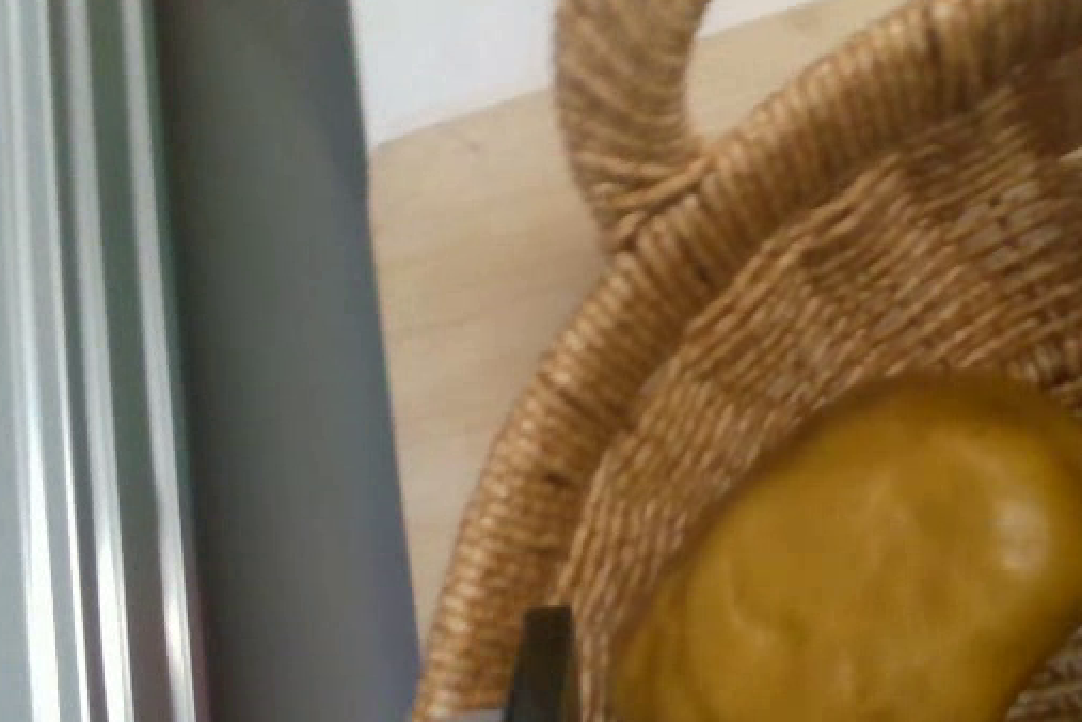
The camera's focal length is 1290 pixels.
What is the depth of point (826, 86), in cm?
18.5
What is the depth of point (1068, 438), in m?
0.195
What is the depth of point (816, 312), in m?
0.229
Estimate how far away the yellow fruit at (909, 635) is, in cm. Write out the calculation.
Physical span ≈ 5.0 cm
Edge pixels: (733, 497), (1005, 711)
Span in the image = √((1005 - 733)² + (711 - 497)²) = 346 px
Distance = focal length × physical span / span in the image = 1290 × 5.0 / 346 = 18.6 cm
